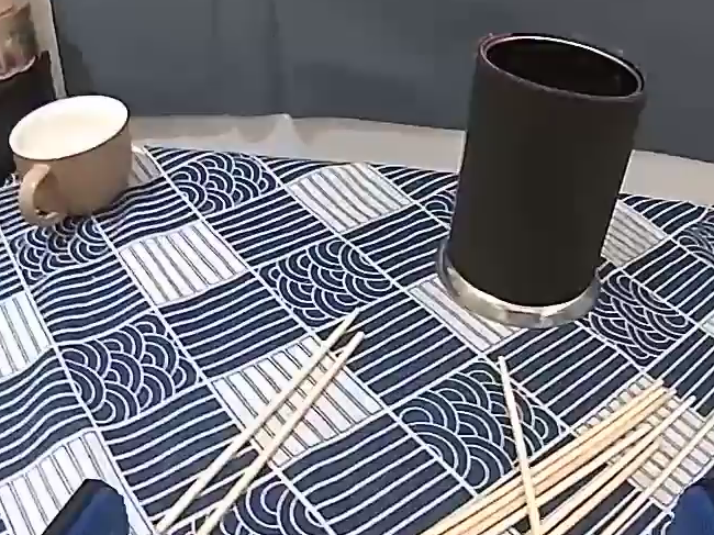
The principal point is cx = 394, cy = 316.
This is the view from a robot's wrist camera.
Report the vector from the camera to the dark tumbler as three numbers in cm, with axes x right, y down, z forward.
(8.5, -9.9, 34.9)
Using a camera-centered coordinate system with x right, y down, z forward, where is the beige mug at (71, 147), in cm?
(-24.3, -11.2, 45.8)
